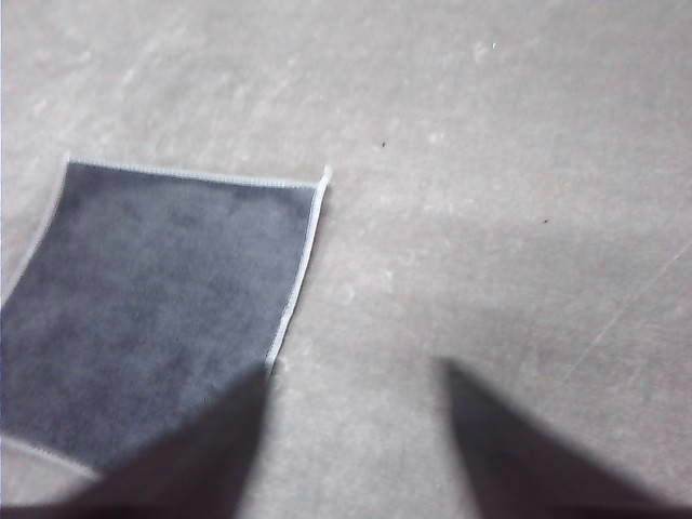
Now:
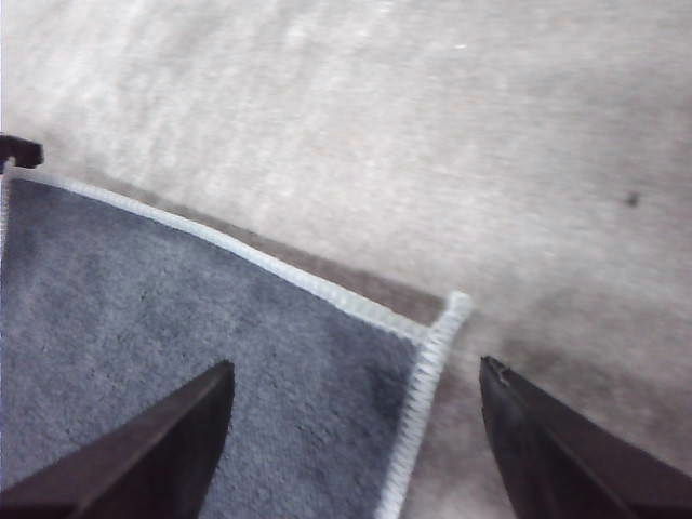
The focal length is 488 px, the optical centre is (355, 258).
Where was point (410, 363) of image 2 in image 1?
[311, 208]
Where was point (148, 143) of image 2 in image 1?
[153, 145]
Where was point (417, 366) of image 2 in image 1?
[314, 208]
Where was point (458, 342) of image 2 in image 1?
[329, 197]
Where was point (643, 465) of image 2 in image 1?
on the gripper
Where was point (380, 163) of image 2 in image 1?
[290, 142]
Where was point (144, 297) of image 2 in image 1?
[166, 214]
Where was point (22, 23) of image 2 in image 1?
[17, 83]
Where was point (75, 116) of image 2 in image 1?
[89, 135]
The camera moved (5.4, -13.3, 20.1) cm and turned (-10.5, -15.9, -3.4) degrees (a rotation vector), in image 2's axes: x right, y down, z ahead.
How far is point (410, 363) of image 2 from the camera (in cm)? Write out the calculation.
In image 1: (311, 208)
Lens distortion: small
Corrected for the turn = (311, 208) rotated by (10.5, 15.9, 3.4) degrees = (455, 114)
Parallax in y = 114 - 363 = -249 px
Pixels from centre = 114 - 258 = -144 px
Depth = (focal length * move down - pixels from centre * move ahead) / parallax = (488 * (-13.3) - (-144) * 20.1) / (-249) = (-6490.4 - (-2894.4)) / (-249) = -3596 / (-249) = 14.4 cm
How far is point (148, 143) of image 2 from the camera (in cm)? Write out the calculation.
In image 1: (153, 145)
Lens distortion: small
Corrected for the turn = (153, 145) rotated by (10.5, 15.9, 3.4) degrees = (301, 49)
Parallax in x = 301 - 148 = 153 px
Pixels from centre = 301 - 355 = -54 px
Depth = (focal length * move right - pixels from centre * move ahead) / parallax = (488 * 5.4 - (-54) * 20.1) / 153 = (2635.2 - (-1085.4)) / 153 = 3720.6 / 153 = 24.3 cm
